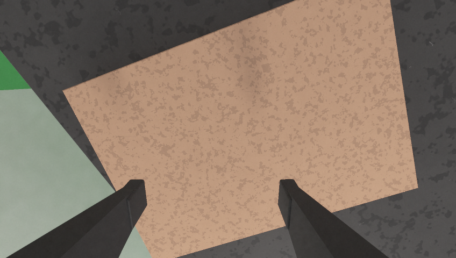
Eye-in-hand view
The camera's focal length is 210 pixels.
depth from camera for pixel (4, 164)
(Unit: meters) About 0.456 meters from the camera.
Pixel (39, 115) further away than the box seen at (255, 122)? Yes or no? Yes.
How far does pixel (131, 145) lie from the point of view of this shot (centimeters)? It's roughly 17.2 centimeters from the lens.
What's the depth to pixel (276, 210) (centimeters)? Estimated at 18.5 centimeters.
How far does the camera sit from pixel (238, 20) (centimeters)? About 17.8 centimeters.
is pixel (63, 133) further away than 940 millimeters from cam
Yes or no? No.
